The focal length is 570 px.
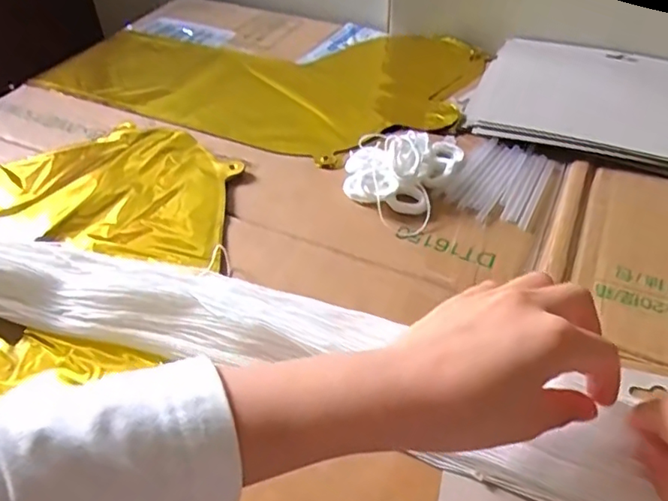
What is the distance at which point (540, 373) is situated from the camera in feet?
0.674

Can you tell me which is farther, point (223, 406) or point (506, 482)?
point (506, 482)

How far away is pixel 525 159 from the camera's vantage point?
43.1cm

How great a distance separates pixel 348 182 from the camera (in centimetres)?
39.3

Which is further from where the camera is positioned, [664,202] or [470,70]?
[470,70]

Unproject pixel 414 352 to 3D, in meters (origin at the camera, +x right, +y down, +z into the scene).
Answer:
(0.029, 0.037, 0.210)

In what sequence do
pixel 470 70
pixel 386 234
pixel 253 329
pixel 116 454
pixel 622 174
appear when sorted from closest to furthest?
1. pixel 116 454
2. pixel 253 329
3. pixel 386 234
4. pixel 622 174
5. pixel 470 70

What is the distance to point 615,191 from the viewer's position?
0.404 metres

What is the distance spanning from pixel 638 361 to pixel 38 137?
453 mm

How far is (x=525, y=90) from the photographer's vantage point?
1.666 ft

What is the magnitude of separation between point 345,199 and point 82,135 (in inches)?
9.38

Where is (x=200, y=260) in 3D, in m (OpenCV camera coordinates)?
(-0.081, 0.006, 0.349)

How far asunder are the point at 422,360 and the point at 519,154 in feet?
0.905

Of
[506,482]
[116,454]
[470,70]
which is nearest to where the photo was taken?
[116,454]

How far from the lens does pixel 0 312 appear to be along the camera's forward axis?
30.8 centimetres

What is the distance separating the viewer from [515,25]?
0.625 metres

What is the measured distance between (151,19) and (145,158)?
0.314m

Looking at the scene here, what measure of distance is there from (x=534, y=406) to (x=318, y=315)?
0.124 meters

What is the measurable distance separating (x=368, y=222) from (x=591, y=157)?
189 mm

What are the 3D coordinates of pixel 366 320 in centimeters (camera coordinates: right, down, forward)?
(1.7, 3.6, 29.8)

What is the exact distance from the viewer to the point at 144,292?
0.980ft

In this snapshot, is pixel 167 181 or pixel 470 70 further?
pixel 470 70

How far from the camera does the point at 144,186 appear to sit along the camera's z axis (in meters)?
0.393
